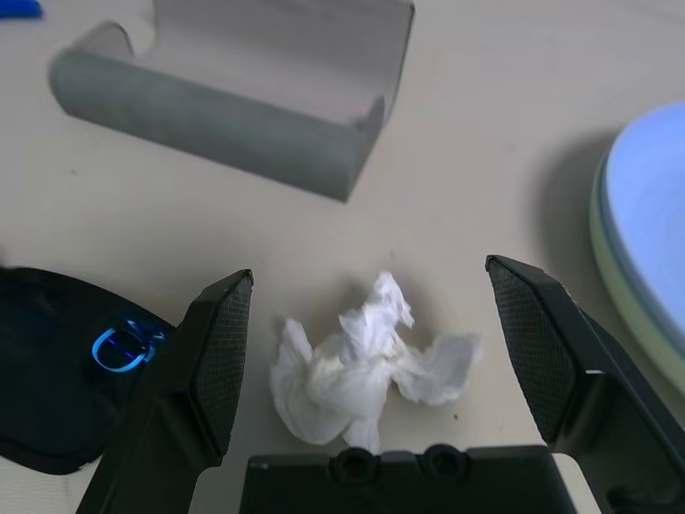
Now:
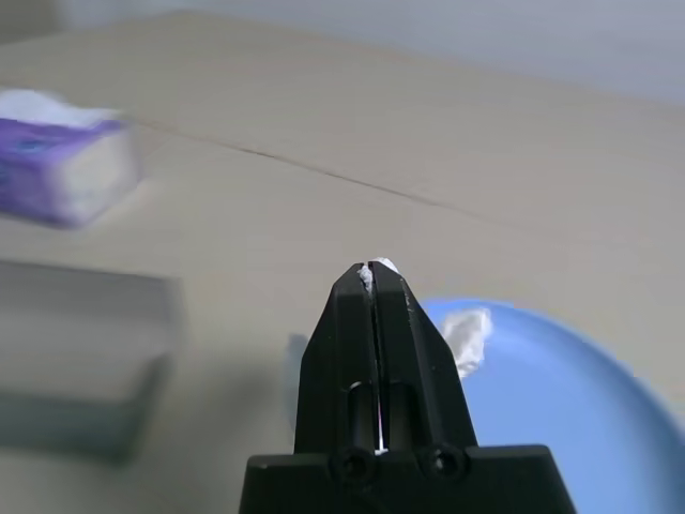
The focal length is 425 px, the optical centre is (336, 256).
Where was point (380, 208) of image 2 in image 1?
[624, 30]
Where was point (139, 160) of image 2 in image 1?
out of view
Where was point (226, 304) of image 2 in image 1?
[444, 92]
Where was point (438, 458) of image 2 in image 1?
on the gripper
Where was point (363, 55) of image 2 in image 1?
out of view
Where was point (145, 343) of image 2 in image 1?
[362, 107]
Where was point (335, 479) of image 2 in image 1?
on the gripper
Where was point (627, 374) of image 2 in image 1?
out of view
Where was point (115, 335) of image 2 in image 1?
[331, 93]
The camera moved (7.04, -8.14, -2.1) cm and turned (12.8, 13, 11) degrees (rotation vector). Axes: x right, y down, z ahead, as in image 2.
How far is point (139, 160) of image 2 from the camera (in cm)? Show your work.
Match in image 1: out of view, so can't triangulate
Depth ≈ 45.2 cm
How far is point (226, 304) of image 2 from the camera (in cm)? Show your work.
Match in image 1: (444, 92)
Lens distortion: small
With the camera's turn undone = (444, 92) rotated by (-12.8, -13, -11) degrees = (321, 189)
Parallax in y = 189 - 304 = -115 px
Pixels from centre = 189 - 256 = -67 px
Depth = (focal length * move down - pixels from centre * move ahead) / parallax = (425 * (-8.14) - (-67) * (-2.1)) / (-115) = (-3459.5 - 140.7) / (-115) = -3600.2 / (-115) = 31.3 cm
